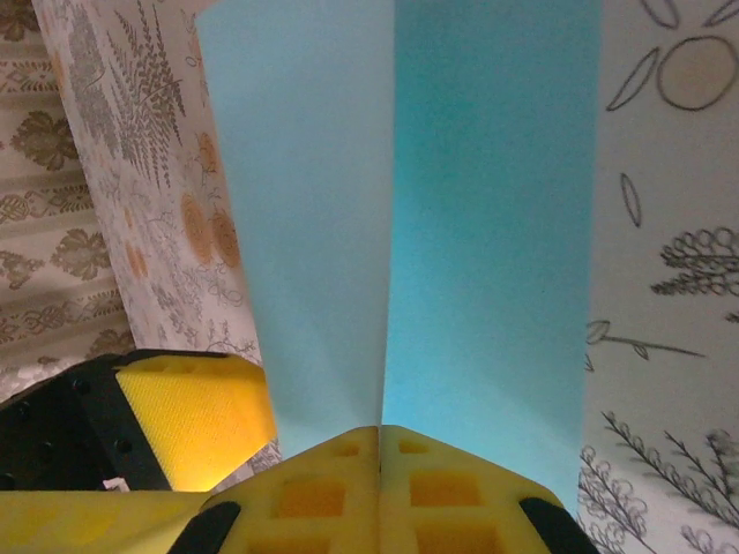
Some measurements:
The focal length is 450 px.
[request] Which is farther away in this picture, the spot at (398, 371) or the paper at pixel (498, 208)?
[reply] The spot at (398, 371)
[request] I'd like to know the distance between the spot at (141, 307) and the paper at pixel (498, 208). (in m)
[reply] 0.449 metres
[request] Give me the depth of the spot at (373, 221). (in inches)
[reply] 4.6 inches
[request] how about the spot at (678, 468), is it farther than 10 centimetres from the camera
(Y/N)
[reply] N
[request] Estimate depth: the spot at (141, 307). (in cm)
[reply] 45.4 centimetres
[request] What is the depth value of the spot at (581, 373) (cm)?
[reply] 8.6 centimetres
